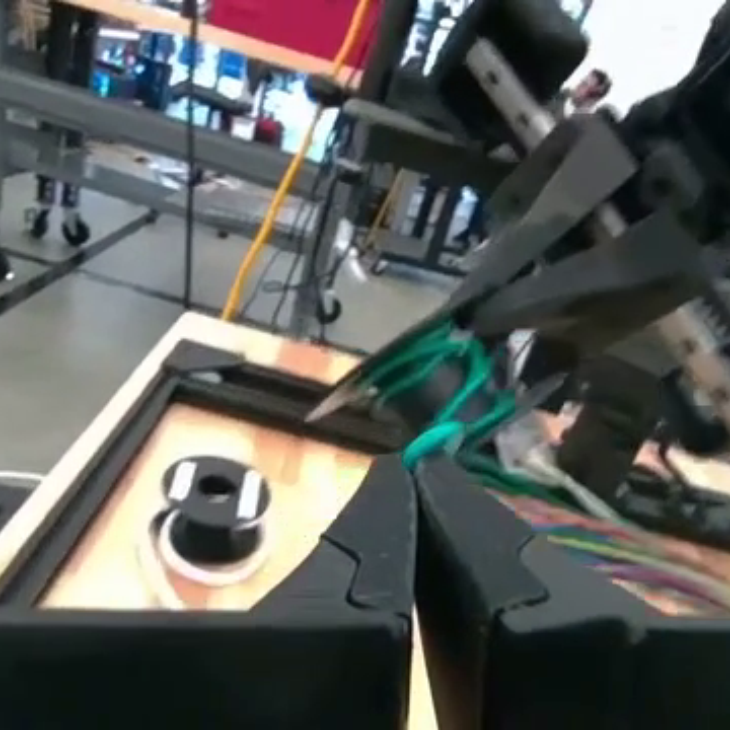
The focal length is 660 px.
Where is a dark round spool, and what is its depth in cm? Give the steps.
Position in the image: (211, 530)
Edges: (215, 457), (215, 564)
Span in the image = 564 − 457 = 107 px
Actual span ≈ 6.9 cm
Distance from the camera = focal length × actual span ÷ span in the image = 660 × 6.9 ÷ 107 = 42.6 cm
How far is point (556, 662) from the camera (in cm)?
4.8
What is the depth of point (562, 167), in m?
0.21
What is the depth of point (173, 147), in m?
1.98
